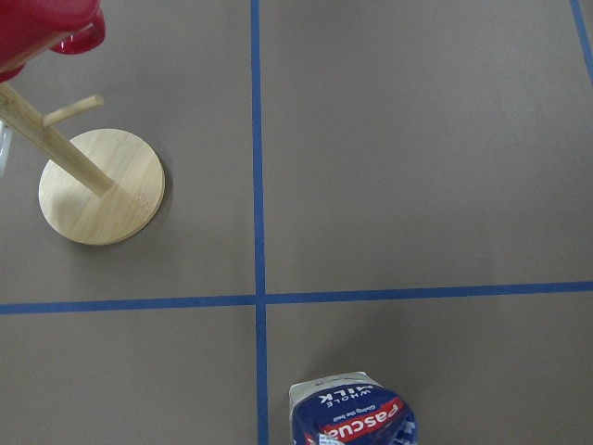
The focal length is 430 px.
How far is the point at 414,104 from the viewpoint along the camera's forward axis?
0.49 metres

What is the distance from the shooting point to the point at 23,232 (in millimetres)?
440

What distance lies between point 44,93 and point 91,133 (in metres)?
0.09

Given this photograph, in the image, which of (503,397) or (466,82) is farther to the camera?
(466,82)

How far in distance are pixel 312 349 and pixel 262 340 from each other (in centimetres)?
4.9

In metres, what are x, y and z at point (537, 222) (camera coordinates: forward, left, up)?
(0.457, -0.256, 0.003)

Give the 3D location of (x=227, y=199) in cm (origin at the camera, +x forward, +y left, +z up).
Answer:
(45.5, 7.3, 2.7)

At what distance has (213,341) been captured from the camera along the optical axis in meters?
0.42

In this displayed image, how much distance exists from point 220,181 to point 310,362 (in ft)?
0.68

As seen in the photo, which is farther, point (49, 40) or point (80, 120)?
point (80, 120)

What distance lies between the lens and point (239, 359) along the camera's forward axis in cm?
41.4

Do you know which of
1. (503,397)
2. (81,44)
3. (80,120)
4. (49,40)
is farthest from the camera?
(80,120)

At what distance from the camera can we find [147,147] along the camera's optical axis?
0.46 m

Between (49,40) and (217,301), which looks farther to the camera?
(217,301)

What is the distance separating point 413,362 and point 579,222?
236 millimetres

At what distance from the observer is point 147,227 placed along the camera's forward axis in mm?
445

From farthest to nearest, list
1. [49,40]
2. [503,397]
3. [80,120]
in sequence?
[80,120]
[503,397]
[49,40]

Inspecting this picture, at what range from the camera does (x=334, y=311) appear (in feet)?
1.40

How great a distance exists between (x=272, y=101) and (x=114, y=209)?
0.21 metres

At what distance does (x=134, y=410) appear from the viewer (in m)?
0.40

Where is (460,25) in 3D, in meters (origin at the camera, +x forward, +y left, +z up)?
(0.520, -0.197, 0.241)

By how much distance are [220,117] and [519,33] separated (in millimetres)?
372

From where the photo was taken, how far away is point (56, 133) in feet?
1.12
